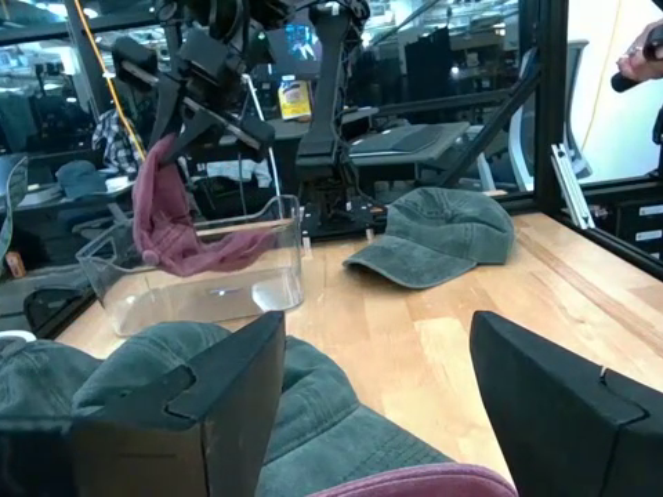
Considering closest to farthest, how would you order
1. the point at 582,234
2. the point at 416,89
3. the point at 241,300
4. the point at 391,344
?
the point at 391,344, the point at 241,300, the point at 582,234, the point at 416,89

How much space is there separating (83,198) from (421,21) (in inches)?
104.40

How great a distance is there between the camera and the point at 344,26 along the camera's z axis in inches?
29.23

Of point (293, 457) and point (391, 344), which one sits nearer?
point (293, 457)

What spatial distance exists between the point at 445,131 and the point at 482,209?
34.95 inches

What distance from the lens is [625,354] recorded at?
0.383 metres

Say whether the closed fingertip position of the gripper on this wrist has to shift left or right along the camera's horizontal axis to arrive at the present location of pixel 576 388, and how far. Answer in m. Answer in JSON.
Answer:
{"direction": "right", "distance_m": 0.024}

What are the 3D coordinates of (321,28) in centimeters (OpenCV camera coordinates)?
(-1.7, -37.1, 75.4)

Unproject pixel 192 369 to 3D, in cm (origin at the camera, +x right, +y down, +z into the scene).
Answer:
(-2.2, 2.0, 7.3)

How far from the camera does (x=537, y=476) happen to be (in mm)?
76

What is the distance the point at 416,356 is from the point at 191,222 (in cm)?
29.2

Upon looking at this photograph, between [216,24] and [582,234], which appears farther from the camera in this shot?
[582,234]

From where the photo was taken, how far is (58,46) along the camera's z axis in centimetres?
348.1

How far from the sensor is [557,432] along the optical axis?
0.230 ft

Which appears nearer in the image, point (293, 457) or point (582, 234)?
point (293, 457)

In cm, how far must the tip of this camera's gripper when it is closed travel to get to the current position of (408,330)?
37.6

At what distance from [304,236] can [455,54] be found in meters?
3.183

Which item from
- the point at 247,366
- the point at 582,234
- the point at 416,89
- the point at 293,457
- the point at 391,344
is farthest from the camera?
the point at 416,89

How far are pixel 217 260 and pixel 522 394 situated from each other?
462mm

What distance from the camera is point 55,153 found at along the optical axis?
3.662 m

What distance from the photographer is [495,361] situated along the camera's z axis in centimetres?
9.1

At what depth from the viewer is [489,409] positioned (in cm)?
9.4

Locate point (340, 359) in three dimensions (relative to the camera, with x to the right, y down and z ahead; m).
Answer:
(0.009, 0.110, 0.440)

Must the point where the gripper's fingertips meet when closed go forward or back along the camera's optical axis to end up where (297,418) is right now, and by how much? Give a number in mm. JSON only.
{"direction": "forward", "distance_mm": 158}

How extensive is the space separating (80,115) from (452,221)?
3868 millimetres

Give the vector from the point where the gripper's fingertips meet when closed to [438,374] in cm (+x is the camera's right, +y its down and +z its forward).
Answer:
(8.3, 9.3, 28.6)

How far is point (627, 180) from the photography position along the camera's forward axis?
31.92 inches
